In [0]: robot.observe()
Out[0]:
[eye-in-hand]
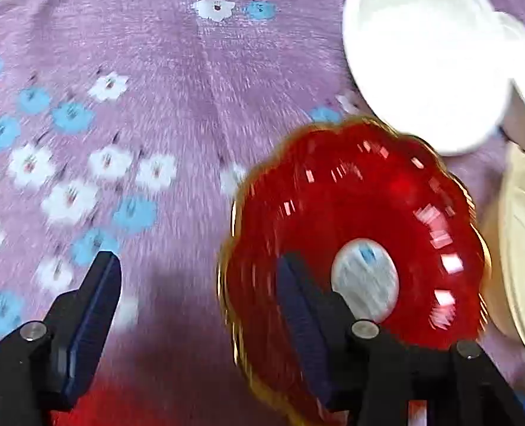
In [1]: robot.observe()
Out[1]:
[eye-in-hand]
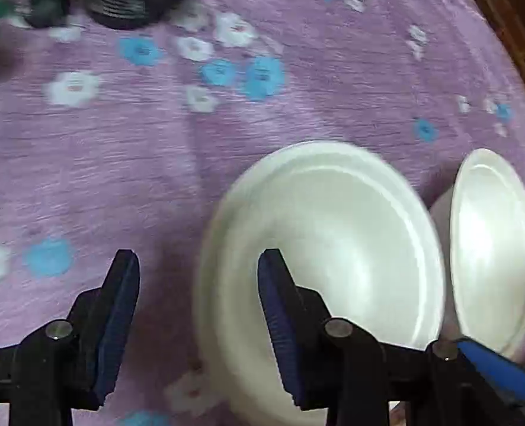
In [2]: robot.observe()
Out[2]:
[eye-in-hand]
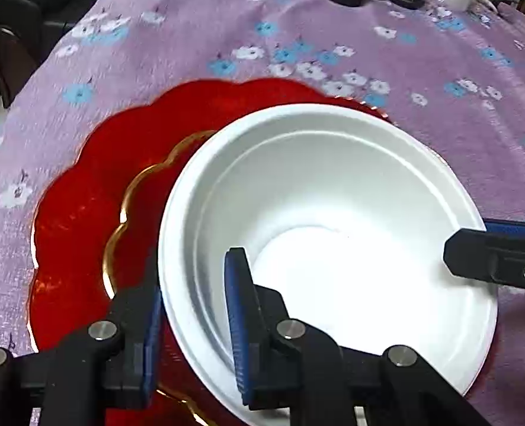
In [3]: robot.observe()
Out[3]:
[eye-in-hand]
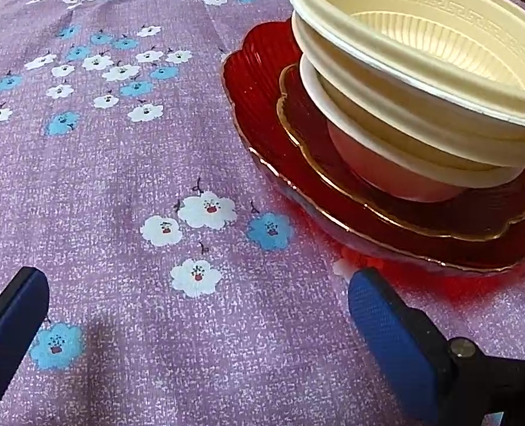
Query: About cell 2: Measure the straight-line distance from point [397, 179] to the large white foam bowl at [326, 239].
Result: 0.043 metres
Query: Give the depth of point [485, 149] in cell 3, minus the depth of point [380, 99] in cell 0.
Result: -0.093 metres
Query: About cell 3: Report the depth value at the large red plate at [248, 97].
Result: 0.164 metres
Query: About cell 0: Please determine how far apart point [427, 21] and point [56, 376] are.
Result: 0.268 metres
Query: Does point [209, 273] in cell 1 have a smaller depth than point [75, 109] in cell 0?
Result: yes
